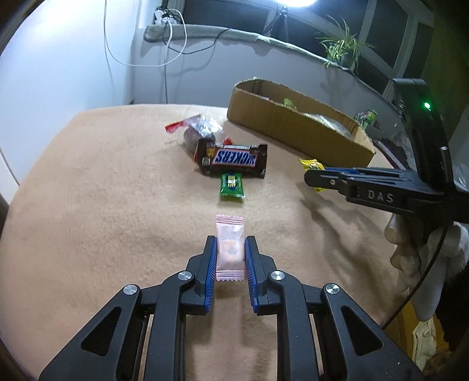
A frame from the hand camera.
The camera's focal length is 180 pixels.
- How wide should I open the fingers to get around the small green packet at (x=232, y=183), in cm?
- 2.3 cm
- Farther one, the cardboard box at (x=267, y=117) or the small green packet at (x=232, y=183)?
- the cardboard box
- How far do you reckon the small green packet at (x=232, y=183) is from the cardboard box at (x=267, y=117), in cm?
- 13.6 cm
